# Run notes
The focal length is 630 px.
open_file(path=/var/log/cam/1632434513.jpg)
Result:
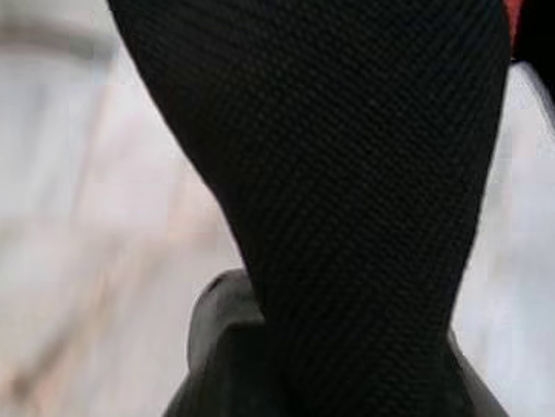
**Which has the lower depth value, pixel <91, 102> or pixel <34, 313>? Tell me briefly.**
pixel <34, 313>

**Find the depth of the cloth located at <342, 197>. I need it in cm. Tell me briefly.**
The cloth located at <342, 197> sits about 5.6 cm away.

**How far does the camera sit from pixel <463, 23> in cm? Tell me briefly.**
Roughly 5.7 cm.

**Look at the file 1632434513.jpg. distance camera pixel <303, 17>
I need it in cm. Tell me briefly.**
Approximately 5.6 cm.

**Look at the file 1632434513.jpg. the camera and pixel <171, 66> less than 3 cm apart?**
No.

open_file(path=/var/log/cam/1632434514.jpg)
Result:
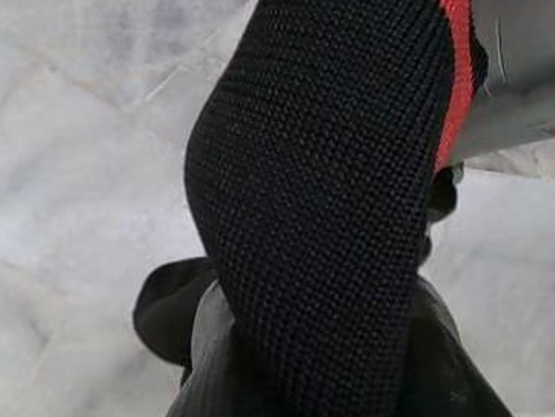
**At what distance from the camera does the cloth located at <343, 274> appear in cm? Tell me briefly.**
Depth: 5.9 cm.

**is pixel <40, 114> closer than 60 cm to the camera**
No.

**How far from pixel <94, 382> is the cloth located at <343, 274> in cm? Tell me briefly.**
Roughly 77.9 cm.

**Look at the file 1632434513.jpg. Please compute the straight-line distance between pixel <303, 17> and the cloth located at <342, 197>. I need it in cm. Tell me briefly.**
Close to 1.6 cm.

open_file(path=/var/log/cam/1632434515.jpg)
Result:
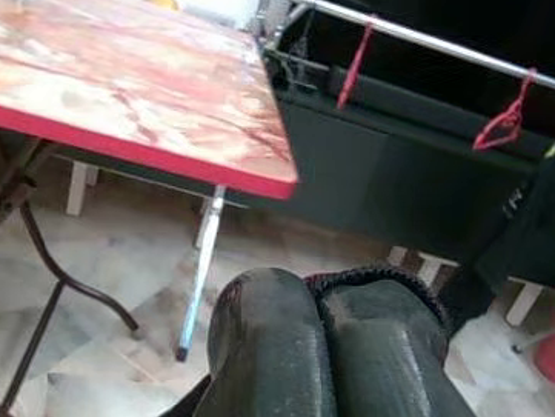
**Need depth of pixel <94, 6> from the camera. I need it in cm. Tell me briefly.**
Depth: 101.0 cm.

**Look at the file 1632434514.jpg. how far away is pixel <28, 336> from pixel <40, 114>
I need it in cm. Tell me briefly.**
Just about 29.7 cm.

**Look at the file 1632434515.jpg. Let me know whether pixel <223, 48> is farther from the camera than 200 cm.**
No.

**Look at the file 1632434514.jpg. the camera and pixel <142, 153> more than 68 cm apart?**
Yes.

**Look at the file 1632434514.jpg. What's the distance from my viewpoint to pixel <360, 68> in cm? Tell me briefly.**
That's 6.5 cm.

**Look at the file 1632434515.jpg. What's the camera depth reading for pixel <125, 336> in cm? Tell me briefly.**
About 140.5 cm from the camera.

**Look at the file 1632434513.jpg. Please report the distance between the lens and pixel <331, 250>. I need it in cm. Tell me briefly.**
I'd say 5.6 cm.

